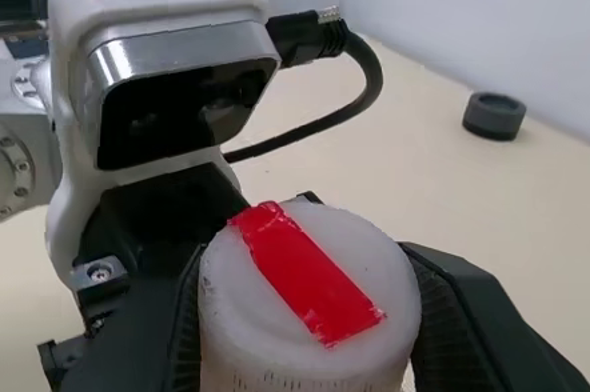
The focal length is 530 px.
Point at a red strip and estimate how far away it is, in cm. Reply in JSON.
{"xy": [321, 294], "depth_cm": 8.4}
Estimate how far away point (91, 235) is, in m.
0.176
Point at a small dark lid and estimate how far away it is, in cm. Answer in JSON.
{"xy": [491, 114], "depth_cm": 62.5}
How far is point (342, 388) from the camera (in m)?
0.078
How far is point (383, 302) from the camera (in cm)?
8.3
